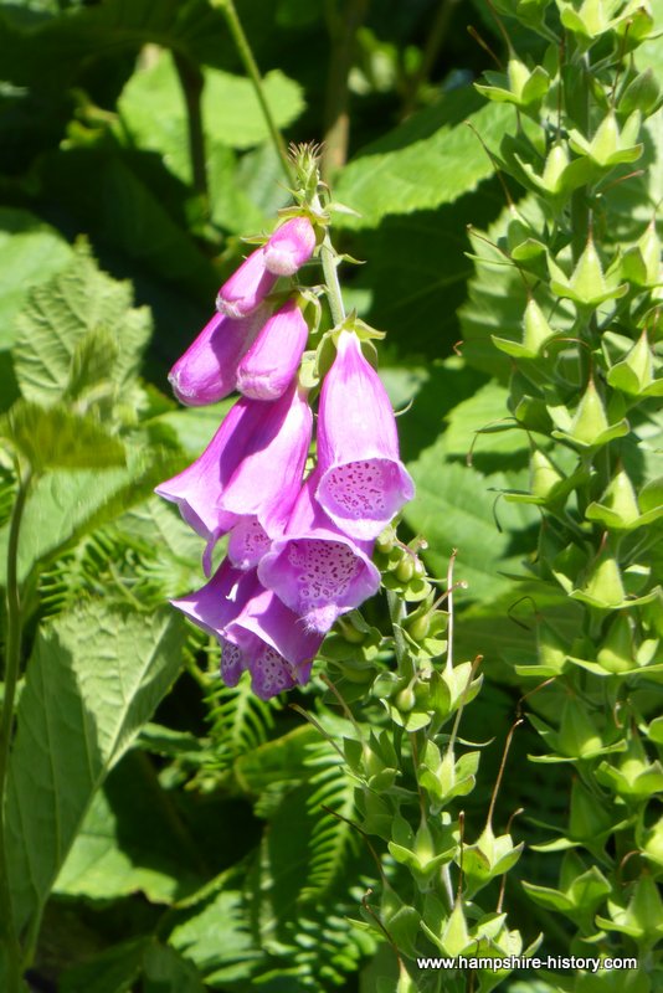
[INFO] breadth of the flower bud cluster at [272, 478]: 2in
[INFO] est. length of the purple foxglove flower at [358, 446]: 2in
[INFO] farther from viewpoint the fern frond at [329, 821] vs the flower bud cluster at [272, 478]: the fern frond
